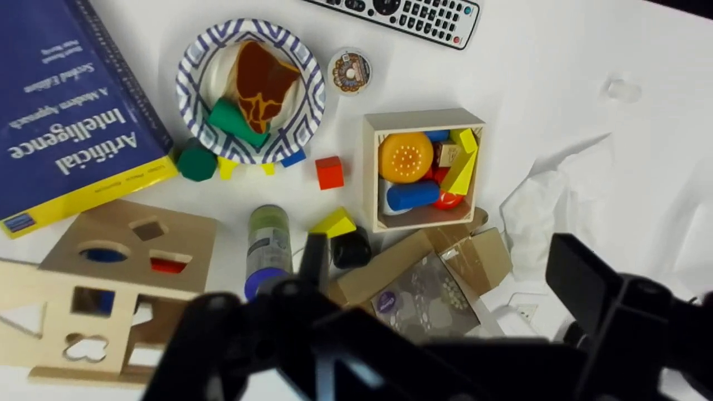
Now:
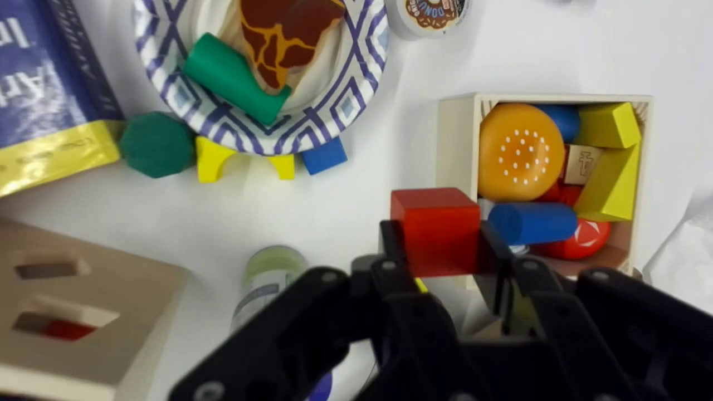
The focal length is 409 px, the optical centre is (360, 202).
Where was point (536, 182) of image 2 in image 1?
[413, 174]
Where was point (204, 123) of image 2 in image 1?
[222, 151]
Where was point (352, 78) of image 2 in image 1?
[305, 115]
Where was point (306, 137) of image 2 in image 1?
[280, 153]
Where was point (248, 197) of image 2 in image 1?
[248, 179]
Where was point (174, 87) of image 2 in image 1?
[203, 132]
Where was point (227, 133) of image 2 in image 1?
[235, 155]
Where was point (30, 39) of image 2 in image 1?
[126, 118]
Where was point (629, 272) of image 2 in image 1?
[470, 218]
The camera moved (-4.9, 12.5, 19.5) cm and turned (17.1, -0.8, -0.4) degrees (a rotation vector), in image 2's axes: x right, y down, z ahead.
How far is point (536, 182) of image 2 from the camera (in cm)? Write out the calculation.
Match in image 1: (413, 174)
Lens distortion: small
Corrected for the turn = (413, 174) rotated by (-17.1, 0.8, 0.4) degrees = (420, 298)
Parallax in x = 420 - 536 = -116 px
Pixels from centre = 420 - 360 = 60 px
Depth = (focal length * move right - pixels from centre * move ahead) / parallax = (409 * (-4.9) - 60 * 19.5) / (-116) = (-2004.1 - 1170) / (-116) = -3174.1 / (-116) = 27.4 cm
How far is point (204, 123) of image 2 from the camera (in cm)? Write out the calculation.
Match in image 1: (222, 151)
Lens distortion: small
Corrected for the turn = (222, 151) rotated by (-17.1, 0.8, 0.4) degrees = (227, 273)
Parallax in y = 273 - 123 = 150 px
Pixels from centre = 273 - 202 = 71 px
Depth = (focal length * move down - pixels from centre * move ahead) / parallax = (409 * 12.5 - 71 * 19.5) / 150 = (5112.5 - 1384.5) / 150 = 3728 / 150 = 24.9 cm
